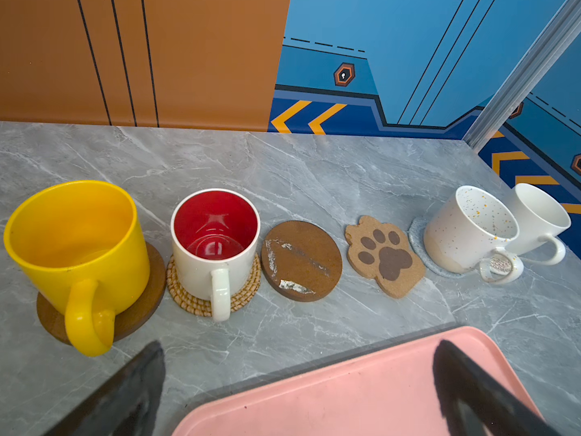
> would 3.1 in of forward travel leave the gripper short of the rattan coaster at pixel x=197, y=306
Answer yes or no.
Yes
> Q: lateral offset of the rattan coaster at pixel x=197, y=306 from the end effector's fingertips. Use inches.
4.2 in to the left, roughly.
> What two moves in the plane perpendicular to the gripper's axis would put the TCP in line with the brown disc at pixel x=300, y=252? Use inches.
The alignment correction needed for the brown disc at pixel x=300, y=252 in the gripper frame is 0.1 in to the right and 5.1 in down.
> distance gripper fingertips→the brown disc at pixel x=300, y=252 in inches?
10.5 in, roughly.
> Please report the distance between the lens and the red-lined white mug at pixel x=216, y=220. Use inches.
I'd say 12.3 in.
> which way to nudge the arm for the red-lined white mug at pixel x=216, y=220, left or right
Left!
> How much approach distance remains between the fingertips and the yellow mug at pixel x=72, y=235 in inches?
6.0 in or so.
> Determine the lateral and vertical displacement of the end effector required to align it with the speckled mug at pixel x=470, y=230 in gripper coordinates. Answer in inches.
To line the gripper up with the speckled mug at pixel x=470, y=230 in its own frame, it should move 8.8 in to the right and 4.0 in down.
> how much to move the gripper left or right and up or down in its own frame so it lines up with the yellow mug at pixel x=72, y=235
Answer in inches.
Aligning the claw with the yellow mug at pixel x=72, y=235 in the end effector's frame takes 8.1 in to the left and 2.0 in down.
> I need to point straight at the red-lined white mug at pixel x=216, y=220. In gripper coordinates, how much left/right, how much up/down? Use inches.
Move the gripper 3.6 in to the left and 2.8 in down.
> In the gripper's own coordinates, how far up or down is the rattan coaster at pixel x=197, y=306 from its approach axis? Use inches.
The TCP, moving up or down in the gripper frame to center on the rattan coaster at pixel x=197, y=306, needs to go 5.4 in down.
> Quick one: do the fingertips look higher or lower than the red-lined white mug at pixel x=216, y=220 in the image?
In the image, the fingertips appear lower than the red-lined white mug at pixel x=216, y=220.
